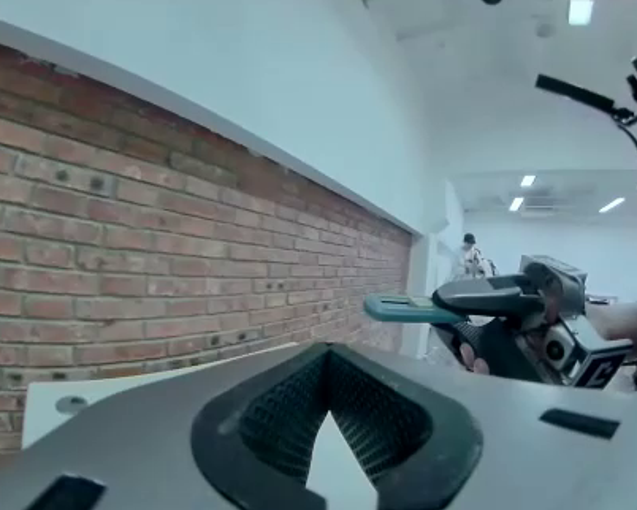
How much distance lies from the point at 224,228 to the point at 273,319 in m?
0.409

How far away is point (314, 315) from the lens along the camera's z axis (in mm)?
1141

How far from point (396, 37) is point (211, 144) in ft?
6.732

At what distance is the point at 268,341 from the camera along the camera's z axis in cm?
91.3

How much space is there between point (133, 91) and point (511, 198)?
6.031 metres

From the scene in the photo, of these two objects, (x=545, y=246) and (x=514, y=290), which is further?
(x=545, y=246)

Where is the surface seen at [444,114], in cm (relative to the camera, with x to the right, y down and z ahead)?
(139.5, -152.6, 217.9)

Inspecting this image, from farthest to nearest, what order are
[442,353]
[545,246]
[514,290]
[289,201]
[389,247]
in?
[545,246] → [442,353] → [389,247] → [289,201] → [514,290]

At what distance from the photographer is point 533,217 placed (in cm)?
425.5

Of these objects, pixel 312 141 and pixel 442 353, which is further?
pixel 442 353

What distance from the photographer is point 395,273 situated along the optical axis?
2042mm

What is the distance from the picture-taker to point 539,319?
6.78 inches

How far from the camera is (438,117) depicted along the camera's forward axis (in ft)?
7.287

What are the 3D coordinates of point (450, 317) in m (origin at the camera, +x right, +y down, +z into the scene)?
(0.116, 0.057, 0.194)

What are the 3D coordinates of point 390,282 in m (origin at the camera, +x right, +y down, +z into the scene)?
(0.600, 0.237, 1.956)

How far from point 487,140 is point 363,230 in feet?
5.899

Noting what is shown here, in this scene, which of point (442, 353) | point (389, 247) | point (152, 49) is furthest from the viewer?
point (442, 353)

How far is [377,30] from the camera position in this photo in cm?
122.2

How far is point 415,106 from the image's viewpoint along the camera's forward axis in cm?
189.6

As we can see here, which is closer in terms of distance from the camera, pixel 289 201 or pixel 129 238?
pixel 129 238

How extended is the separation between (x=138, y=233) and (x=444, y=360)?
2938mm

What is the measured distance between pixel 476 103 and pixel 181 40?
2797mm

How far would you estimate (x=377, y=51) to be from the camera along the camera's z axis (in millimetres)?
1229
